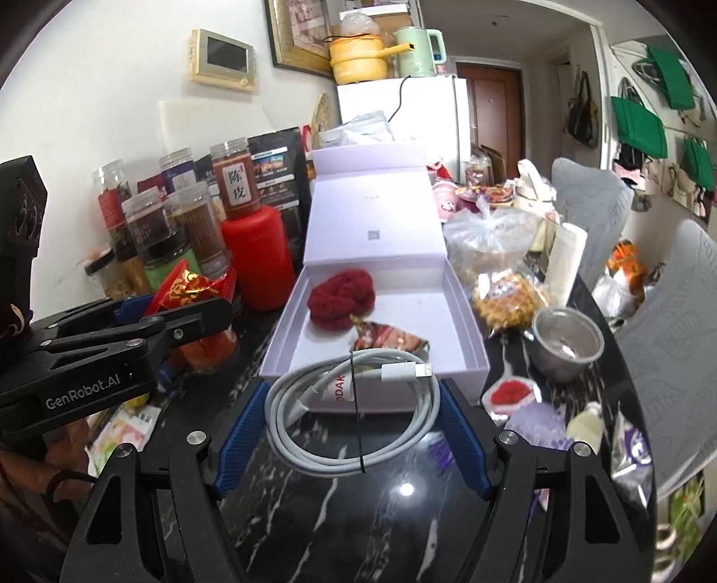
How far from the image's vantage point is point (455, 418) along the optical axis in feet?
0.295

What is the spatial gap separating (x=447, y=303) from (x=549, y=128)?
126.45 inches

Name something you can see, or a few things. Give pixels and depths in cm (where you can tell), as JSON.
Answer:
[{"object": "coiled white cable", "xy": [353, 412]}, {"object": "desk", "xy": [358, 515], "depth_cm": 18.4}, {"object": "open white box", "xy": [466, 323], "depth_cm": 30.4}]

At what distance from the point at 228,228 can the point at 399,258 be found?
0.835 ft

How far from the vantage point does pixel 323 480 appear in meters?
0.214

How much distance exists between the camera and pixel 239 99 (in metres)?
0.517

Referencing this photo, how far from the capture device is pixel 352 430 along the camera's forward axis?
0.840 feet

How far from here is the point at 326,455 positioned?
0.235 m

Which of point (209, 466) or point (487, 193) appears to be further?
point (487, 193)

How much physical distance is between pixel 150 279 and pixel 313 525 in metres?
0.309

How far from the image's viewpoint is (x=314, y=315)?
0.358 metres

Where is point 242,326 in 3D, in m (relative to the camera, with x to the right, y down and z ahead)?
(-0.174, 0.031, 0.412)

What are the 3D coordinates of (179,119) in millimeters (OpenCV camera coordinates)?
(-346, -373, 374)

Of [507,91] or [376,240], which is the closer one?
[376,240]

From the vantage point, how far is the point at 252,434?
0.089m

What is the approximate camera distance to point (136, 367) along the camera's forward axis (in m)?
0.073

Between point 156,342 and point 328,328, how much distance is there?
10.86 inches

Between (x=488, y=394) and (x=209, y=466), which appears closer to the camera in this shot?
(x=209, y=466)
